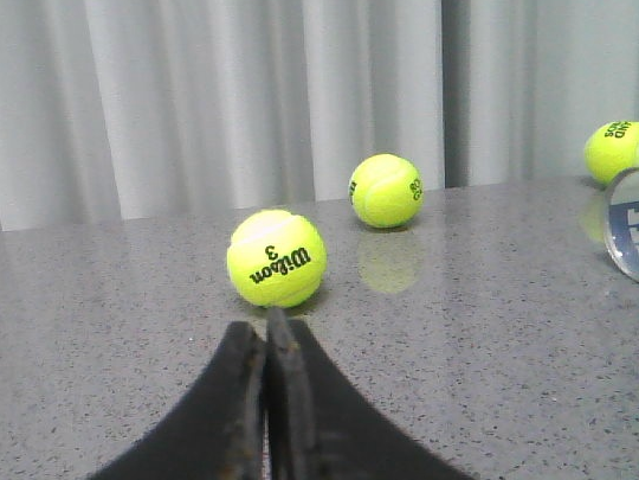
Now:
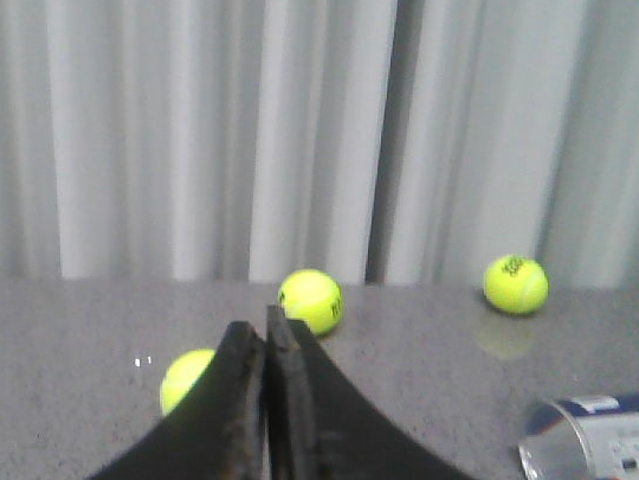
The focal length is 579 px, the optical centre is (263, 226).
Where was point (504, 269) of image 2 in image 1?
[608, 134]
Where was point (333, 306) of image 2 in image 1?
[412, 186]
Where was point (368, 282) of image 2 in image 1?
[449, 184]
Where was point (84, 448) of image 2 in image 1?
[150, 329]
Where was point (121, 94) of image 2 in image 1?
[158, 13]
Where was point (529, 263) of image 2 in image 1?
[636, 124]
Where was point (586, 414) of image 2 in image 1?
out of view
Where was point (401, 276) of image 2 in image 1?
[486, 173]
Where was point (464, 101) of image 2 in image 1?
out of view
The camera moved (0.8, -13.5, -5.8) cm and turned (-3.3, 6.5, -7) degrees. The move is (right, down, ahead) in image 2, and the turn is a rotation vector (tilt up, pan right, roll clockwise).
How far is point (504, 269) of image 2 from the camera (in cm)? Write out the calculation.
Same point in image 1: (608, 134)
Lens distortion: small
Corrected for the turn = (608, 134) rotated by (3.3, -6.5, 7) degrees = (537, 143)
Shift in y = 143 − 269 = -126 px
Pixels from centre = 143 − 226 = -83 px
Depth = (focal length × move down − pixels from centre × move ahead) / shift = (579 × (-13.5) − (-83) × (-5.8)) / (-126) = (-7816.5 − 481.4) / (-126) = -8297.9 / (-126) = 65.9 cm
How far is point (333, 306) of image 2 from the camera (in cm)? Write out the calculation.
Same point in image 1: (412, 186)
Lens distortion: small
Corrected for the turn = (412, 186) rotated by (3.3, -6.5, 7) degrees = (350, 168)
Shift in y = 168 − 306 = -138 px
Pixels from centre = 168 − 226 = -58 px
Depth = (focal length × move down − pixels from centre × move ahead) / shift = (579 × (-13.5) − (-58) × (-5.8)) / (-138) = (-7816.5 − 336.4) / (-138) = -8152.9 / (-138) = 59.1 cm
